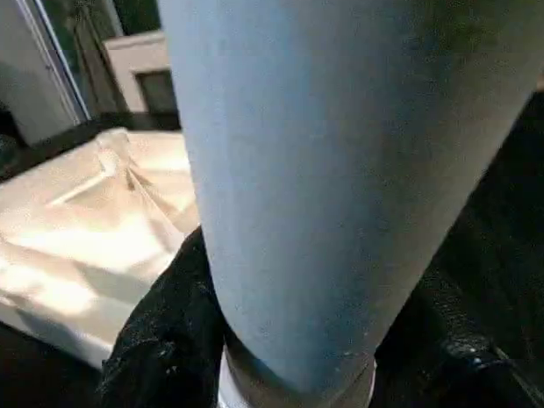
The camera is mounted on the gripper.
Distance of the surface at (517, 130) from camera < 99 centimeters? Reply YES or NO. YES
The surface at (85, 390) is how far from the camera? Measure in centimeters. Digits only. 21.8
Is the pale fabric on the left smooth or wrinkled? Wrinkled
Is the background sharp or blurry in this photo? Blurry
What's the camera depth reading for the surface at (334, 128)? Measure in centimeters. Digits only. 4.1
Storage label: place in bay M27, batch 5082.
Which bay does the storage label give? The label gives bay M27.
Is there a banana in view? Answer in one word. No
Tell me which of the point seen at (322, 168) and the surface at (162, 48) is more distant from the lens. surface at (162, 48)
